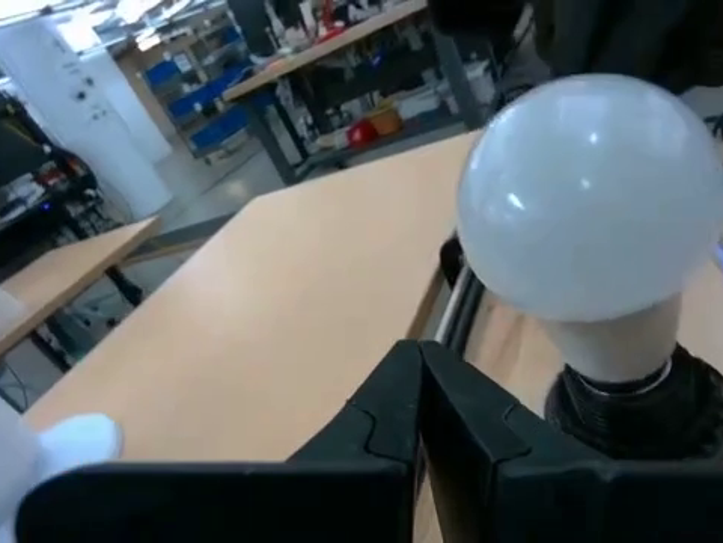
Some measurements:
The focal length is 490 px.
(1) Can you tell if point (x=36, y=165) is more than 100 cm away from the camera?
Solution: Yep.
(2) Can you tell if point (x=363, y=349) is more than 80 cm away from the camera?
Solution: Nope.
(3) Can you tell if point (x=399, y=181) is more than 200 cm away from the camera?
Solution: Nope.
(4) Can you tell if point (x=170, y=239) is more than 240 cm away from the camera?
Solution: Yep.
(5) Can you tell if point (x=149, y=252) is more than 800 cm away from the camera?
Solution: Nope.
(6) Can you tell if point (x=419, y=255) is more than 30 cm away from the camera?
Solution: Yep.
